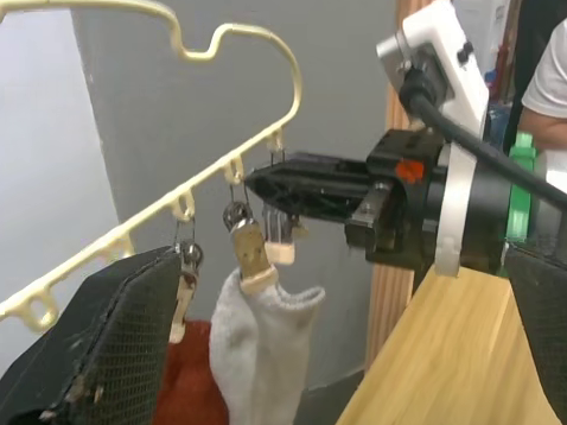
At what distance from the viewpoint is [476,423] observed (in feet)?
1.24

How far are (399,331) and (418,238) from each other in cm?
30.9

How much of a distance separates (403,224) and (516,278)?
95 mm

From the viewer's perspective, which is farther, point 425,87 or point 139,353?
point 425,87

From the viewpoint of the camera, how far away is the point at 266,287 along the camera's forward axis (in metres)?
0.23

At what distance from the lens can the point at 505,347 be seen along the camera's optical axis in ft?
1.47

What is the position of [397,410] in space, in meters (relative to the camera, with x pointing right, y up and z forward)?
(0.098, -0.169, 0.390)

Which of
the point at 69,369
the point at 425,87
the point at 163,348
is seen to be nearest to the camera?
the point at 69,369

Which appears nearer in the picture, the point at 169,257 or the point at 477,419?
the point at 169,257

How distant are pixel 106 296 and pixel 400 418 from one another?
36.9 centimetres

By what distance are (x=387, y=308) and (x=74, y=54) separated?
0.72 m

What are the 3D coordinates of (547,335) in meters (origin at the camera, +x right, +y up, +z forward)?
(0.050, -0.023, 0.084)

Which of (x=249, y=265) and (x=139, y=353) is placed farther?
(x=249, y=265)

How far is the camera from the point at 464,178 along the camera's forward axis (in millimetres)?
181

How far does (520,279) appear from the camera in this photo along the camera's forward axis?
0.321 ft

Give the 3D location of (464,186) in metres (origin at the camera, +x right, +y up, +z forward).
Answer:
(0.072, 0.010, 0.180)

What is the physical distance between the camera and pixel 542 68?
91.7 cm

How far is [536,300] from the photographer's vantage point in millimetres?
89

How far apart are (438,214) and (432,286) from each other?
1.254 ft

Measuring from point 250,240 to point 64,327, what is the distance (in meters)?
0.15

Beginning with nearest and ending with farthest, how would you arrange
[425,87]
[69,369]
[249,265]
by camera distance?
1. [69,369]
2. [425,87]
3. [249,265]

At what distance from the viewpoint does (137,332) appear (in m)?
0.08

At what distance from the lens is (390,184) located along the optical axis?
191 millimetres
